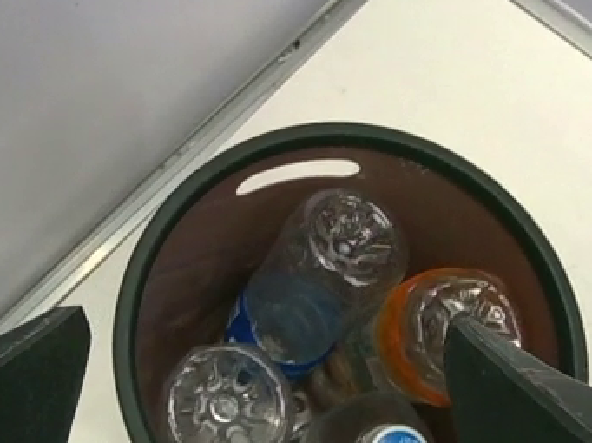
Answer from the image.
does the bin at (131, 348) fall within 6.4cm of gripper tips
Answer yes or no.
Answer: no
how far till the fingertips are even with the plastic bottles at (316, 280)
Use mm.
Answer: 116mm
